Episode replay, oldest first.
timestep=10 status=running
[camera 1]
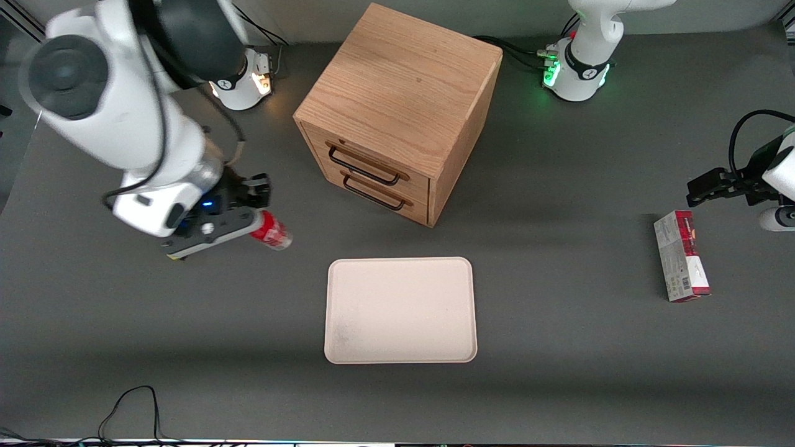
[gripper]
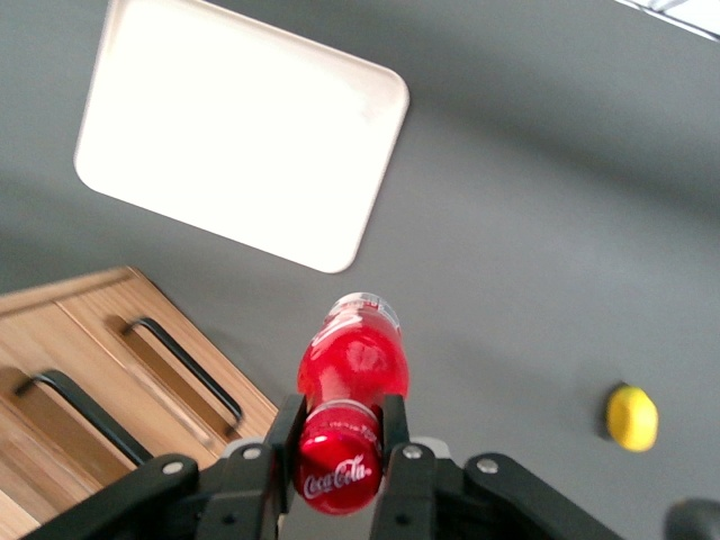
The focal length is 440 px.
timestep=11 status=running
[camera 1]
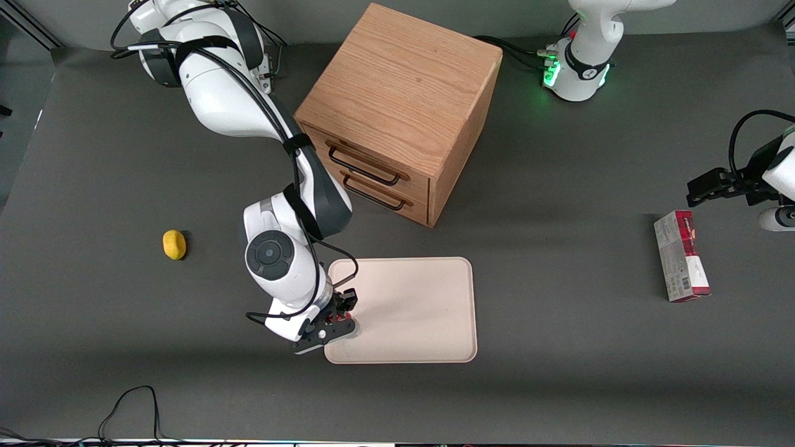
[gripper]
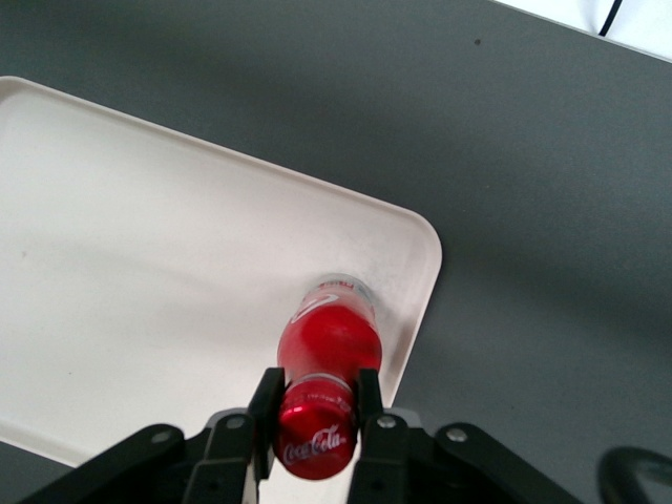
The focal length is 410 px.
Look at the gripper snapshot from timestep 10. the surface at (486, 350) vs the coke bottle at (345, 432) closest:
the coke bottle at (345, 432)
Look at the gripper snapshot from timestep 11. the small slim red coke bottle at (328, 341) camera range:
16 centimetres
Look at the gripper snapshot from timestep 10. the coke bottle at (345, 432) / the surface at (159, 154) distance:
55 centimetres
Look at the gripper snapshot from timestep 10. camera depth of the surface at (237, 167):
56 centimetres
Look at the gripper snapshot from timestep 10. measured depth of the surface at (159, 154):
56 centimetres
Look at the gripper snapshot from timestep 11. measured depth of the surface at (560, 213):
31 centimetres
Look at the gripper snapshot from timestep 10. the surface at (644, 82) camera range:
54 centimetres
